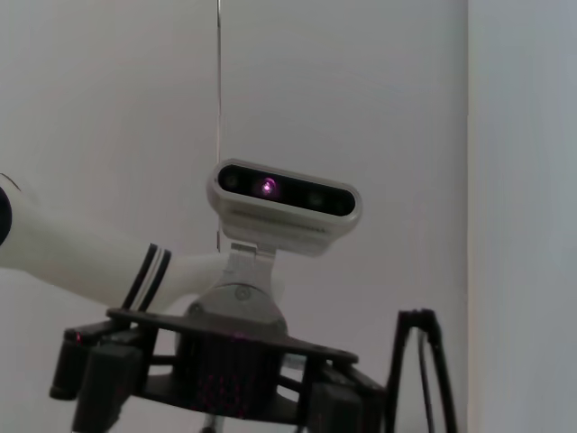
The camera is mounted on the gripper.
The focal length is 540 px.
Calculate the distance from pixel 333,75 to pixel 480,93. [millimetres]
221 millimetres.

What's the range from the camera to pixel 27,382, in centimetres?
71 centimetres.

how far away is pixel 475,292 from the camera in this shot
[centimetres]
82 centimetres.

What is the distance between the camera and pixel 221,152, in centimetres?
76 centimetres.

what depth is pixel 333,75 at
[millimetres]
795 millimetres.

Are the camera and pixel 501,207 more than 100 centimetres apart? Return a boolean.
False

